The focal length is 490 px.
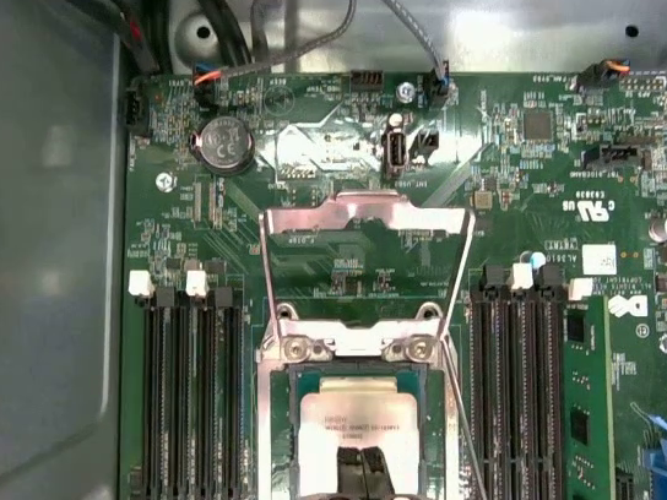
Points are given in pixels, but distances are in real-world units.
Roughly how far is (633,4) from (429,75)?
0.101m

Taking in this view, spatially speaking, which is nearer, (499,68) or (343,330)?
(343,330)

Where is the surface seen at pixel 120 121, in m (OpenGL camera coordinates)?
(-0.083, 0.050, -0.188)

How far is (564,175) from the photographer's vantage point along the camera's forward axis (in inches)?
7.58

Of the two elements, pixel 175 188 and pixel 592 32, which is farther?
pixel 592 32

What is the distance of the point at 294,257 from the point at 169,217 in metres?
0.051

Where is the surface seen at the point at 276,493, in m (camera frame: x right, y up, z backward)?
(-0.021, -0.091, -0.179)

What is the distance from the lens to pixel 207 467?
179mm

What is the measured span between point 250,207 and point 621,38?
17.4cm

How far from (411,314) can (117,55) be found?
152 millimetres

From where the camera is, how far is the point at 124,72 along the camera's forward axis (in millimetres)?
191

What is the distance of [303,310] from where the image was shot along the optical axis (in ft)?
0.611

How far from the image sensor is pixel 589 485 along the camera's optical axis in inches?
6.36

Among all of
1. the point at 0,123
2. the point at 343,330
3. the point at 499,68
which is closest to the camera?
the point at 0,123

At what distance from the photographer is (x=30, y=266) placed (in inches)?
5.21

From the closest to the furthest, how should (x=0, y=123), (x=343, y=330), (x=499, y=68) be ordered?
(x=0, y=123) → (x=343, y=330) → (x=499, y=68)

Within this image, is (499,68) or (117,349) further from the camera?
(499,68)

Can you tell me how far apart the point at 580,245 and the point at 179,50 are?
18.5 cm

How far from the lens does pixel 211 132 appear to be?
18.7 cm

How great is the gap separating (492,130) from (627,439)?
130 millimetres

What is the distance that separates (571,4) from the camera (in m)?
0.213

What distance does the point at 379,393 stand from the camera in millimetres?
176

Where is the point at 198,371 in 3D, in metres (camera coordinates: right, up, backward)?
(-0.051, -0.046, -0.181)
